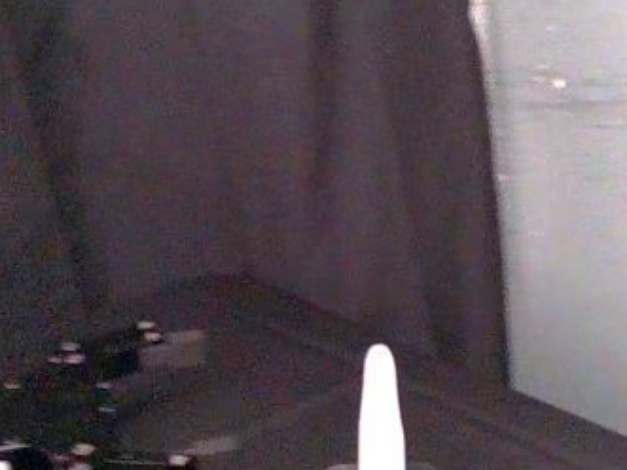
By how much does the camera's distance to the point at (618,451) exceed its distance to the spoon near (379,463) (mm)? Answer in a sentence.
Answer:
With the spoon near (379,463) set to zero depth, the point at (618,451) sits at 316 millimeters.
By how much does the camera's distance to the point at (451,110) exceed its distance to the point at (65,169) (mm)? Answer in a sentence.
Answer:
With the point at (65,169) set to zero depth, the point at (451,110) sits at 119 millimeters.
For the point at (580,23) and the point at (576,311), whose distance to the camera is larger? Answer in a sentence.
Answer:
As for the point at (580,23) and the point at (576,311), the farther away is the point at (576,311).
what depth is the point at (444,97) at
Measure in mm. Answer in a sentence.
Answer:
Relative to the camera, the point at (444,97) sits at a depth of 833 millimeters.
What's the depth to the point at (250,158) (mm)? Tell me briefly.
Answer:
The point at (250,158) sits 794 millimeters from the camera.
